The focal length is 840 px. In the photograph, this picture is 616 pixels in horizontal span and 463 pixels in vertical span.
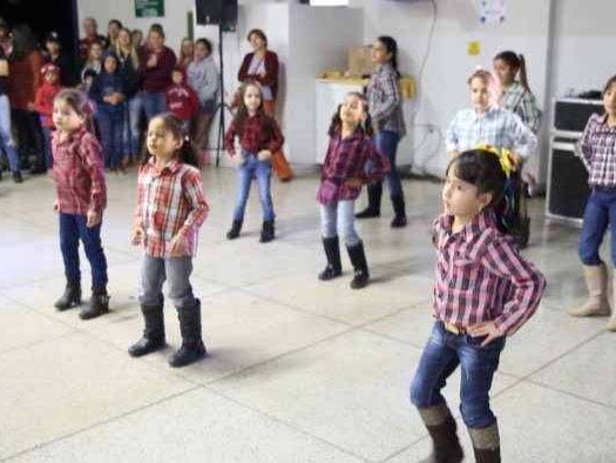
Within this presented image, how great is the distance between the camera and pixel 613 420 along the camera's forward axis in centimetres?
364

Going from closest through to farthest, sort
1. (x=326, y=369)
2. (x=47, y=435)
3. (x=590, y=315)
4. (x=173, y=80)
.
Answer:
(x=47, y=435)
(x=326, y=369)
(x=590, y=315)
(x=173, y=80)

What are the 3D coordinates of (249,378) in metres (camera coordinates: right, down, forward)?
(-0.29, 0.72, 4.13)

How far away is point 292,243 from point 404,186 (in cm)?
298

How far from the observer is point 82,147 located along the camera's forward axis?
480 centimetres

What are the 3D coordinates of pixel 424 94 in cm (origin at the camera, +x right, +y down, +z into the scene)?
(137, -161, 996)

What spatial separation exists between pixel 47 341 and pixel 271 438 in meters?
1.74

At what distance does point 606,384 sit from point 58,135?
326 centimetres

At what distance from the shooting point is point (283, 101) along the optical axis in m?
10.3

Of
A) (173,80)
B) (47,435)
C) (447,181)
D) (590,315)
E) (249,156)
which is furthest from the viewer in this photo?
(173,80)

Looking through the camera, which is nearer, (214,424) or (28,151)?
(214,424)

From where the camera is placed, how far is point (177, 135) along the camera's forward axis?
13.6 ft

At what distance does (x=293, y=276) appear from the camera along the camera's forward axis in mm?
5914

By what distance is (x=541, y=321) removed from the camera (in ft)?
16.3

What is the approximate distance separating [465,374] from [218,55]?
8539 mm

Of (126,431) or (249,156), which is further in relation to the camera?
(249,156)

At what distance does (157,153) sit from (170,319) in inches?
49.8

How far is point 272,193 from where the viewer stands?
29.9 ft

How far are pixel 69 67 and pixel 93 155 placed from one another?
22.9 feet

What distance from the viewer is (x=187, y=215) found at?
4147 millimetres

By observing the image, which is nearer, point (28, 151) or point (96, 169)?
point (96, 169)

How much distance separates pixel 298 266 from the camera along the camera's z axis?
6.20m

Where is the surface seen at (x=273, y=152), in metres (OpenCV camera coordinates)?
(-0.28, -0.64, 6.84)
